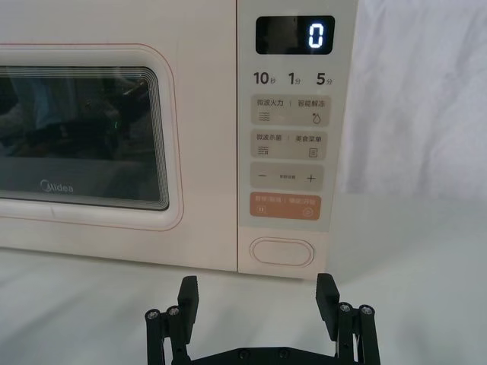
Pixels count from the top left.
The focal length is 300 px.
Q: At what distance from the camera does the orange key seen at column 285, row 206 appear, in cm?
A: Somewhere near 25.2 cm.
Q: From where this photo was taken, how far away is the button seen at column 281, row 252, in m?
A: Roughly 0.270 m from the viewpoint.
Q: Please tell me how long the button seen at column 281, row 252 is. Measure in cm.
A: I'd say 5.7 cm.
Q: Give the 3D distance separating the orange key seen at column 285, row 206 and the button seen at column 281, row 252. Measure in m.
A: Around 0.046 m, point to point.
